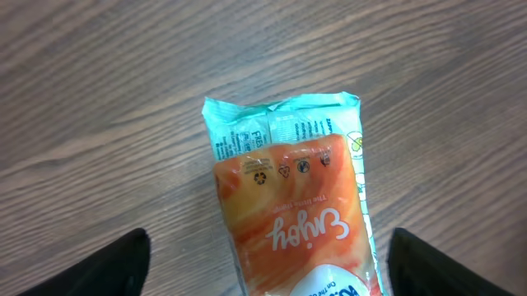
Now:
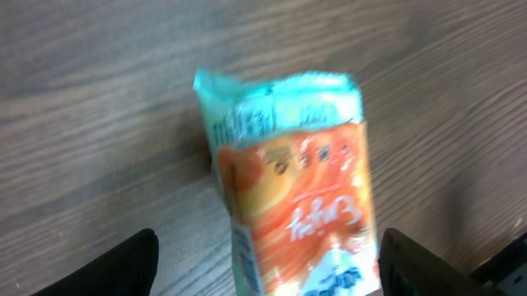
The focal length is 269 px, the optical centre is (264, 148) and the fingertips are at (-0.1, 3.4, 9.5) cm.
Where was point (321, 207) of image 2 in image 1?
[307, 219]
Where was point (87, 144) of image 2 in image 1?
[143, 168]
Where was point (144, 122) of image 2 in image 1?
[187, 149]
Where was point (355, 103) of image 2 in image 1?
[356, 117]
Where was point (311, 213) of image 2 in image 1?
[295, 224]
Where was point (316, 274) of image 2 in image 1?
[305, 288]
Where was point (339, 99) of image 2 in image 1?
[338, 114]
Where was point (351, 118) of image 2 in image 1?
[350, 132]
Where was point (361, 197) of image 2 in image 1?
[350, 210]
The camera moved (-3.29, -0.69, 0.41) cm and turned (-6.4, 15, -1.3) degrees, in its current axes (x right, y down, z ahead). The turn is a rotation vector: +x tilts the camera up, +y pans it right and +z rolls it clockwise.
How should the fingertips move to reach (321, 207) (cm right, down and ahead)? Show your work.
Match in image 1: (307, 219)
Lens distortion: small
Corrected for the turn = (307, 219) rotated by (6.4, -15, 1.3) degrees = (235, 187)
Shift in x = 235 - 321 = -86 px
Pixels from centre = 235 - 264 = -29 px
Depth = (focal length * move right - pixels from centre * move ahead) / shift = (269 * (-3.29) - (-29) * 0.41) / (-86) = (-885.01 - (-11.89)) / (-86) = -873.12 / (-86) = 10.2 cm
Right of the camera = (x - centre x) * depth / focal length = (321 - 264) * 10.2 / 269 = 2.2 cm
Down from the camera = (y - centre y) * depth / focal length = (207 - 148) * 10.2 / 269 = 2.2 cm
From the fingertips = (right, down, depth) - fingertips = (2.2, 2.2, 10.2) - (-0.1, 3.4, 9.5) = (2.3, -1.2, 0.7) cm
Would the fingertips close on that exact spot? maybe
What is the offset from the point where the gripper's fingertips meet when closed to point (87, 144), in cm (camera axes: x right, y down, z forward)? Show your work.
Match in image 1: (143, 168)
Lens distortion: small
Corrected for the turn = (143, 168) rotated by (6.4, -15, 1.3) degrees = (45, 134)
Shift in x = 45 - 87 = -42 px
Pixels from centre = 45 - 264 = -219 px
Depth = (focal length * move right - pixels from centre * move ahead) / shift = (269 * (-3.29) - (-219) * 0.41) / (-42) = (-885.01 - (-89.79)) / (-42) = -795.22 / (-42) = 18.9 cm
Right of the camera ~ -12.6 cm
Down from the camera ~ -0.3 cm
From the fingertips = (right, down, depth) - fingertips = (-12.6, -0.3, 18.9) - (-0.1, 3.4, 9.5) = (-12.5, -3.7, 9.4) cm
Would the fingertips close on that exact spot? no
